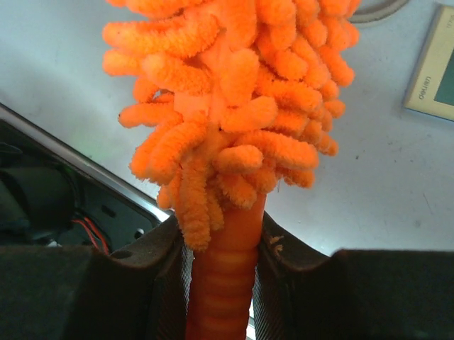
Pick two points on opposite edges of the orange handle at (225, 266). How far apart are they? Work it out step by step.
Actual size ~ 2.4 cm
Edge pixels: (193, 262), (255, 271)
Size in pixels = sqrt((255 - 193)**2 + (271 - 262)**2) = 63 px
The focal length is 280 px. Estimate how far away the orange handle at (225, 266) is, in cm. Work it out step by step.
Depth = focal length * actual size / size in pixels = 280 * 2.4 / 63 = 10.7 cm
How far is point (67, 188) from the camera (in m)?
0.24
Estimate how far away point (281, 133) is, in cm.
10.2
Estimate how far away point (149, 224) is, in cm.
25.3
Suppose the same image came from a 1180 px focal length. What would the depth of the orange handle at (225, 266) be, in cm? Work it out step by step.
Depth = focal length * actual size / size in pixels = 1180 * 2.4 / 63 = 45.0 cm
